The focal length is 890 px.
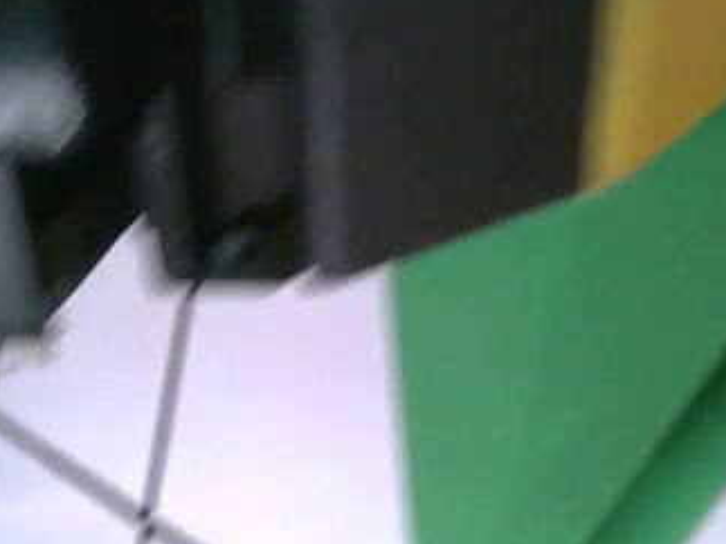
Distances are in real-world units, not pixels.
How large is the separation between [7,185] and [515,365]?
0.327ft

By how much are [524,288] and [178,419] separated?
0.111 meters

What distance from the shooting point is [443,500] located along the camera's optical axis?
0.566 feet

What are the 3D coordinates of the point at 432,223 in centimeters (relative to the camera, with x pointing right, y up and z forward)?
(0.8, 0.6, 10.6)

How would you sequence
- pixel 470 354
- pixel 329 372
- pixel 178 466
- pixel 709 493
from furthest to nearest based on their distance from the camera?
pixel 178 466 > pixel 329 372 > pixel 470 354 > pixel 709 493

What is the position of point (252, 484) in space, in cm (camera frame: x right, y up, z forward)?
(-2.7, -5.1, 21.3)

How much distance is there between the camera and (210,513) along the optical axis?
0.730ft

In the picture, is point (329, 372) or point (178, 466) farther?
point (178, 466)

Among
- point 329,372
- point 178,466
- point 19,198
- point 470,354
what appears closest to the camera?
point 19,198

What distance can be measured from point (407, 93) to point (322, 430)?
0.374 ft

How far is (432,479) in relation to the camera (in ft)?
0.574

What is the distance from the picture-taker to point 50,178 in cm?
10.1

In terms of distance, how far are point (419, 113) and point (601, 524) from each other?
8.6 cm

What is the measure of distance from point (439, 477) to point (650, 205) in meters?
0.067

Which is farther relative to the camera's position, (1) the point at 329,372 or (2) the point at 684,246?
(1) the point at 329,372

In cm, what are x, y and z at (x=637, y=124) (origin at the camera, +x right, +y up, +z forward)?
(3.2, 1.7, 10.3)

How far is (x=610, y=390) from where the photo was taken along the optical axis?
15.1cm

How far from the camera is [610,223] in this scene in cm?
15.4

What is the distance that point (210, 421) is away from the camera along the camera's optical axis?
22.6cm

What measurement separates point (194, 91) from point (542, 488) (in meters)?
0.093

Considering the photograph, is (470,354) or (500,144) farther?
(470,354)

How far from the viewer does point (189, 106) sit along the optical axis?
0.112m

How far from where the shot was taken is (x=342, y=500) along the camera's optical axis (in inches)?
7.56
